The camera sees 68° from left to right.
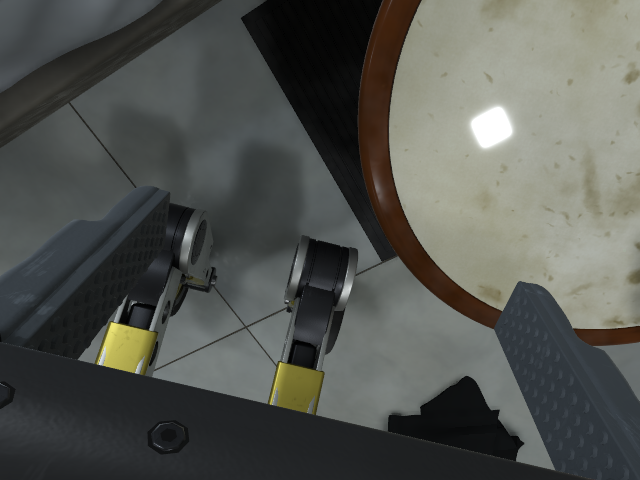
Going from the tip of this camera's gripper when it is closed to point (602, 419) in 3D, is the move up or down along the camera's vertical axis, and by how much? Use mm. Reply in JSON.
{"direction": "down", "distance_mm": 30}

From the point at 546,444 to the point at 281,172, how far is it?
995 mm

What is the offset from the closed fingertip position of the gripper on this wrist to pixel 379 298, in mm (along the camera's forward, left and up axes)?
(1062, -145, -141)

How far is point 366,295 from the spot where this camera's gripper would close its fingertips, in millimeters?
1075

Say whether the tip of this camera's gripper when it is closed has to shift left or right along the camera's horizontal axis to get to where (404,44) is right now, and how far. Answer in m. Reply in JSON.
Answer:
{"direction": "right", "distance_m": 0.078}

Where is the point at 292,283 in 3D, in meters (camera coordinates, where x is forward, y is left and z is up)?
(0.692, 0.040, -0.063)

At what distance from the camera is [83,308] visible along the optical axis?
10.1cm

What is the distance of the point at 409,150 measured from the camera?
1.728ft

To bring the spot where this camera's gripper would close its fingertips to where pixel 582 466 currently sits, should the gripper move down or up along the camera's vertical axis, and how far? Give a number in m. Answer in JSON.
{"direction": "down", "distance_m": 0.041}

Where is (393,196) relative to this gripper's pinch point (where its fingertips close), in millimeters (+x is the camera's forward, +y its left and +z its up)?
(399, -78, 58)

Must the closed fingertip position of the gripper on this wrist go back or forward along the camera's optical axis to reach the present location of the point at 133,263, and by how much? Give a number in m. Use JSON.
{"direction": "back", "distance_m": 0.026}

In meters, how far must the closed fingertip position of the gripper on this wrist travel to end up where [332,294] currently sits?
0.55

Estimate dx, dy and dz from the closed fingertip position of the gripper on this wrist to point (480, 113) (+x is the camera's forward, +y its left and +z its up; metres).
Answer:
(0.352, -0.163, 0.141)

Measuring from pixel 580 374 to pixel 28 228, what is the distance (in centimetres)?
132.9

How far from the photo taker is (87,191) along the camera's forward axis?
1.13 m

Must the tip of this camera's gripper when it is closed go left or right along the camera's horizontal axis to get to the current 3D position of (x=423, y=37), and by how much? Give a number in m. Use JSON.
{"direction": "right", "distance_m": 0.096}

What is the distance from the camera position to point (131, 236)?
0.391 ft

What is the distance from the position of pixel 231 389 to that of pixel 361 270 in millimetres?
544

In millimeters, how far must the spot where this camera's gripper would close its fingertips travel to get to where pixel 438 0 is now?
404

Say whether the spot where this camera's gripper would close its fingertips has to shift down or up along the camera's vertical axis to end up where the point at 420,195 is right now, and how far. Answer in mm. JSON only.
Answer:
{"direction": "up", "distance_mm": 58}
